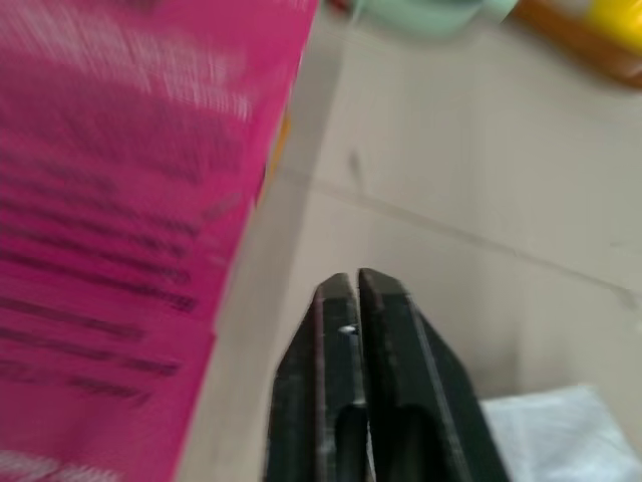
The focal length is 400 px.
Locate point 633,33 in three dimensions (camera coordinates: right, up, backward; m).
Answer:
(0.250, 0.163, -0.306)

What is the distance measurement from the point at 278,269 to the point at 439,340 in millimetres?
122

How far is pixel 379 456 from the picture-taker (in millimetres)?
67

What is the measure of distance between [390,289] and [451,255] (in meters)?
0.151

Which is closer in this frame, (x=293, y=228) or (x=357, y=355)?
(x=357, y=355)

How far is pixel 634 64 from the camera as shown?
286mm

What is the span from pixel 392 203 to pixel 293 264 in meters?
0.070

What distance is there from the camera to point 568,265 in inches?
9.36

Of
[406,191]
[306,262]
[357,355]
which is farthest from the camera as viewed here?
[406,191]

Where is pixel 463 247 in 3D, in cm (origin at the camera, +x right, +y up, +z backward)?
(8.4, -0.3, -22.3)

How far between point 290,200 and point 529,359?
14.9 centimetres

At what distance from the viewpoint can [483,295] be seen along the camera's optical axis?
0.213 metres

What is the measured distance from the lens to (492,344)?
0.202 meters

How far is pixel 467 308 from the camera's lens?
208 mm

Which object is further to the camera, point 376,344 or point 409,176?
point 409,176

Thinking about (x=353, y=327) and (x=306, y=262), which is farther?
(x=306, y=262)

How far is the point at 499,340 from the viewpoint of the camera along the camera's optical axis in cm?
20.4

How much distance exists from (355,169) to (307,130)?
0.115 feet

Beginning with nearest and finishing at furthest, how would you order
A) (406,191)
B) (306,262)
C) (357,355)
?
(357,355) < (306,262) < (406,191)

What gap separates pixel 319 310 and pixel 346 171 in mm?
156

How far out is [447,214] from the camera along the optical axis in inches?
9.01

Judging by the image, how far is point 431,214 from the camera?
22.6 cm

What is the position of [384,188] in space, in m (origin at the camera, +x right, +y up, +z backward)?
(0.039, 0.030, -0.224)
